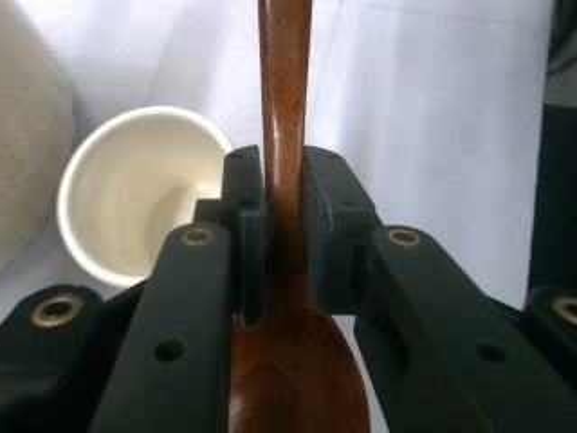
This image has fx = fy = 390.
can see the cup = Yes.
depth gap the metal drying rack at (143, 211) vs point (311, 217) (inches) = Not in view.
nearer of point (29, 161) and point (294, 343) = point (294, 343)
